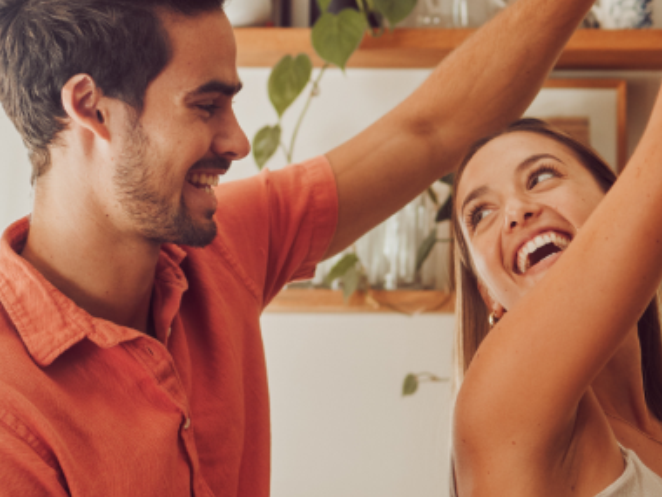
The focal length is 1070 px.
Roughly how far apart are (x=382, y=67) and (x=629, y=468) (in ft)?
4.77

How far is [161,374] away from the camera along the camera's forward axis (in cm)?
102

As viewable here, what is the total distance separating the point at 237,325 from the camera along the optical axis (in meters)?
1.21

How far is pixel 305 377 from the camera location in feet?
7.36

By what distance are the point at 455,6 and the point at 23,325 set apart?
4.57 feet

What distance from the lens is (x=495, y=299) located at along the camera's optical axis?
44.9 inches

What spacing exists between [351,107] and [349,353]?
0.51 meters

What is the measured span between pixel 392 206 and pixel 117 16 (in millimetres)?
503

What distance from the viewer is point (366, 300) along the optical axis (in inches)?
80.8

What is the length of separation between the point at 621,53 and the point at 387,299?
0.64 meters

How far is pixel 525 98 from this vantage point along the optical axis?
1.26 metres

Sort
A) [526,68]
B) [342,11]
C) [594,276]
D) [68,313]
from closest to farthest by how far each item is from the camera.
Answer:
1. [594,276]
2. [68,313]
3. [526,68]
4. [342,11]

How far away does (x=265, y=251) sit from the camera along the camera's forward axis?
131 cm

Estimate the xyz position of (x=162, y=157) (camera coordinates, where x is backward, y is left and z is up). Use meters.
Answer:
(-0.99, 0.15, 0.08)

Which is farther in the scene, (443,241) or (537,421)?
(443,241)

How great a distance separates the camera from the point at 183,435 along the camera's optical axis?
1.01 metres

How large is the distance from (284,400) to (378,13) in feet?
2.66

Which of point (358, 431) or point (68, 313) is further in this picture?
point (358, 431)

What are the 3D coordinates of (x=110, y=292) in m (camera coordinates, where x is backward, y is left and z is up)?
(-1.05, 0.21, -0.04)

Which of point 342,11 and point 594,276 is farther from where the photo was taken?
point 342,11

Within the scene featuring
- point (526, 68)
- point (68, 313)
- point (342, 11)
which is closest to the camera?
point (68, 313)

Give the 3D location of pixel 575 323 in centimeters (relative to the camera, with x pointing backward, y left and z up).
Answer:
(-76, -18, -5)

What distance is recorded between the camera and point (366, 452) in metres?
2.22
